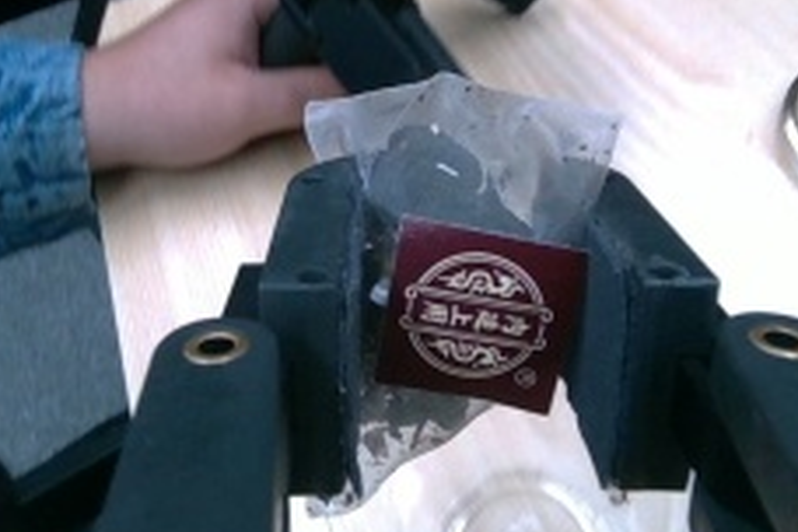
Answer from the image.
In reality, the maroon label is 21 mm wide.
